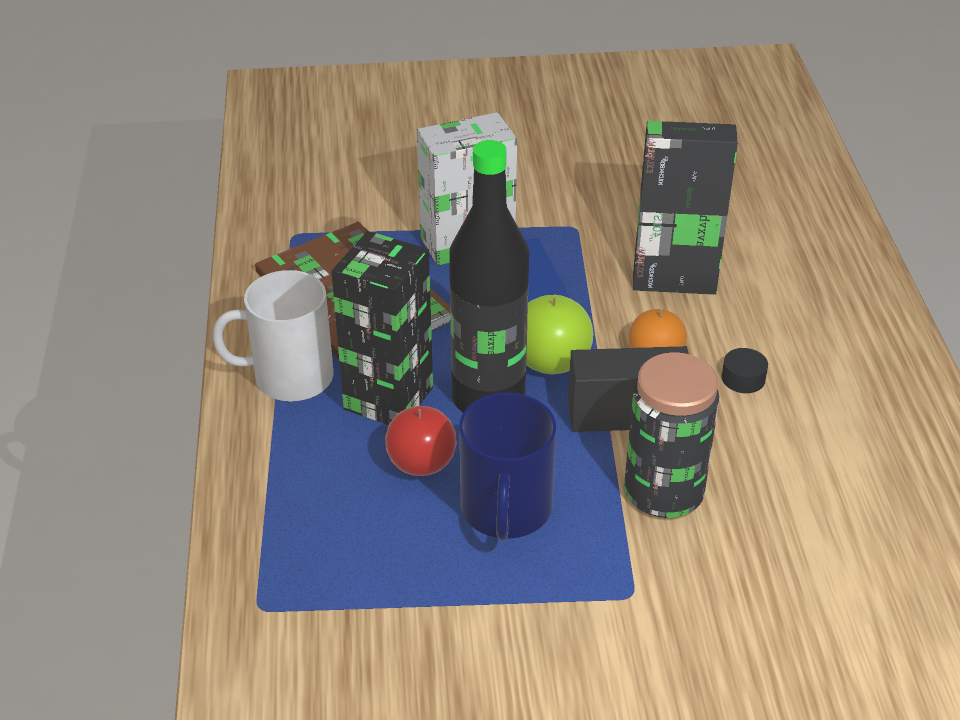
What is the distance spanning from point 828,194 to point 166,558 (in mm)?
1078

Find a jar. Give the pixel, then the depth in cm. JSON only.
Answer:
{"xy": [671, 434], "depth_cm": 126.0}

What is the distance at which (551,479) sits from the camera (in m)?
1.309

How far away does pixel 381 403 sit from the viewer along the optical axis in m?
1.417

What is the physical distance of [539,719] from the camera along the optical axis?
1176mm

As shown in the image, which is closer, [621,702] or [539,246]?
[621,702]

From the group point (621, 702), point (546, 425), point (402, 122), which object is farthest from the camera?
point (402, 122)

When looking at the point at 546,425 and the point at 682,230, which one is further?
the point at 682,230

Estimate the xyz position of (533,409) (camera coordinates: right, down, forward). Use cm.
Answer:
(5.0, 4.6, 131.7)

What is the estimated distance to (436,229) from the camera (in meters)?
1.592

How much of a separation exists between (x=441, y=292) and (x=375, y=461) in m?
0.269

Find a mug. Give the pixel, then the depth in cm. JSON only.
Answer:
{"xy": [284, 345], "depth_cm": 140.9}

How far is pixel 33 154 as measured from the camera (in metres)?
2.881

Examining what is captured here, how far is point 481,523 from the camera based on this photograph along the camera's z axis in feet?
4.326

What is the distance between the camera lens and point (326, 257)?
1.619 m

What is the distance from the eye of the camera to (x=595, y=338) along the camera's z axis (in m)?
1.533

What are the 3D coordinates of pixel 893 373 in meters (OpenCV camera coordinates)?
(0.435, 0.014, 1.491)

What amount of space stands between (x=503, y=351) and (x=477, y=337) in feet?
0.104

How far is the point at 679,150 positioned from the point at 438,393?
35.4 cm
